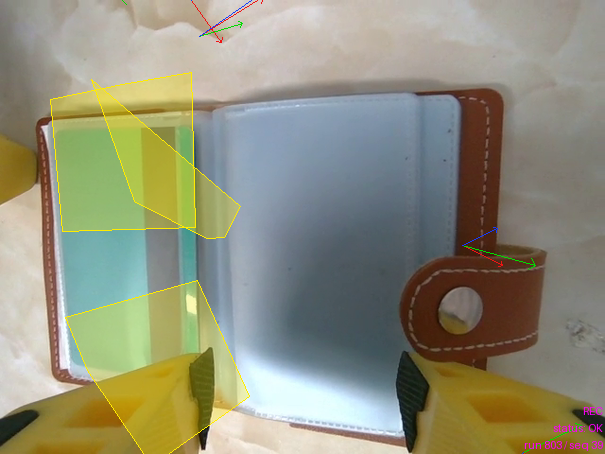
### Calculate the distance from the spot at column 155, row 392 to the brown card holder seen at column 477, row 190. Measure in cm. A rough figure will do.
9 cm

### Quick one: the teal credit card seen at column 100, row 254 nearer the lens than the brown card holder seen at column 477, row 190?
No

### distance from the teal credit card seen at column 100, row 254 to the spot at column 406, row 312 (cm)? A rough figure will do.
11 cm

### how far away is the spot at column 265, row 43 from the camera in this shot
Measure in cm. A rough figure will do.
11 cm

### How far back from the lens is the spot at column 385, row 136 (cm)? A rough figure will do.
10 cm

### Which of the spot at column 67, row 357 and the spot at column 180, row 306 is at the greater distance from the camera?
The spot at column 67, row 357

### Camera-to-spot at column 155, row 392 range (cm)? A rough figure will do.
7 cm

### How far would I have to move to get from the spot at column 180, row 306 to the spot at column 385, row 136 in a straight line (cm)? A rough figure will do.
8 cm

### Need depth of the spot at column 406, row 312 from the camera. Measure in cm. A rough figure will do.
8 cm

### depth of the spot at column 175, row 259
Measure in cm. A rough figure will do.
12 cm

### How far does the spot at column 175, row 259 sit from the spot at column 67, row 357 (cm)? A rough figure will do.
7 cm

